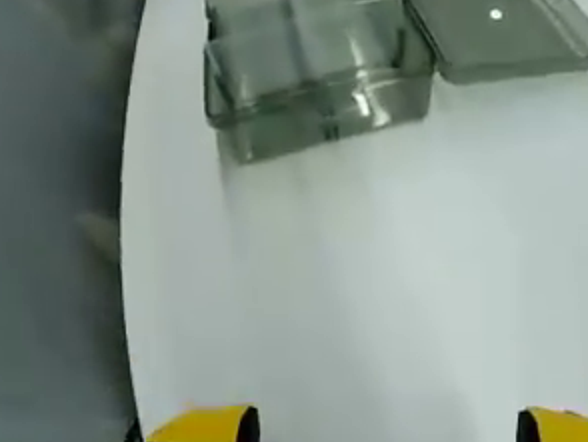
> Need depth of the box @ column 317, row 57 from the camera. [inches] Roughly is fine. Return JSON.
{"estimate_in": 10}
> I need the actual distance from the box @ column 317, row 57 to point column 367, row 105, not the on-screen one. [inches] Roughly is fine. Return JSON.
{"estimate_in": 3}
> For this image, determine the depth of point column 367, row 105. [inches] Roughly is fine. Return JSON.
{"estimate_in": 8}
